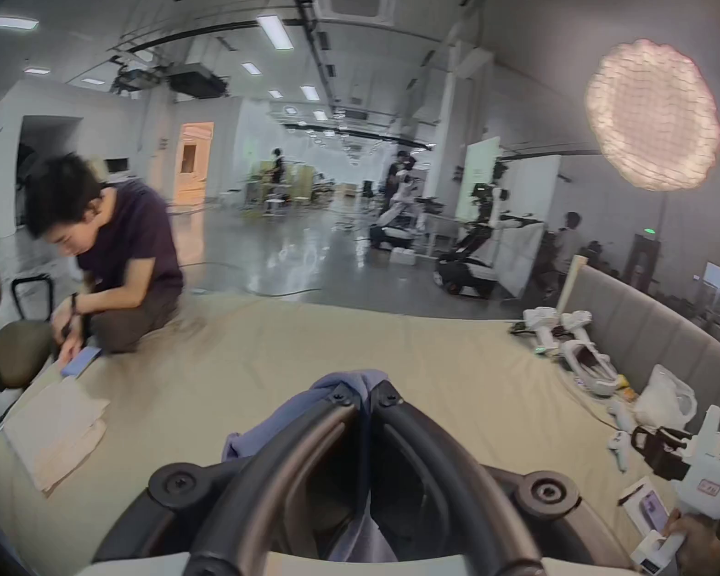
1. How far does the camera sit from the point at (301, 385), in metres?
0.61 metres
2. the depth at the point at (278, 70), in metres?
4.88 metres
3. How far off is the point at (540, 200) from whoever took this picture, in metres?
2.35 metres
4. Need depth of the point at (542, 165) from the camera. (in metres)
2.29 metres
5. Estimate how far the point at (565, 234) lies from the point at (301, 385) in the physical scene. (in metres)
3.60 metres
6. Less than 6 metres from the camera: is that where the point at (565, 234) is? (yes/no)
yes
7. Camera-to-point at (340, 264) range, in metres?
3.17 metres
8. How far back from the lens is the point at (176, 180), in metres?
5.35 metres
